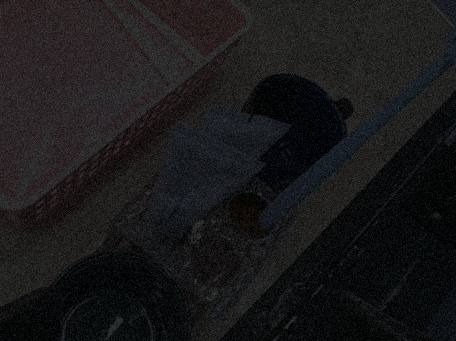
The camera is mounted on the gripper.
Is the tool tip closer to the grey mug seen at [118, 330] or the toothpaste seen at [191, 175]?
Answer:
the toothpaste
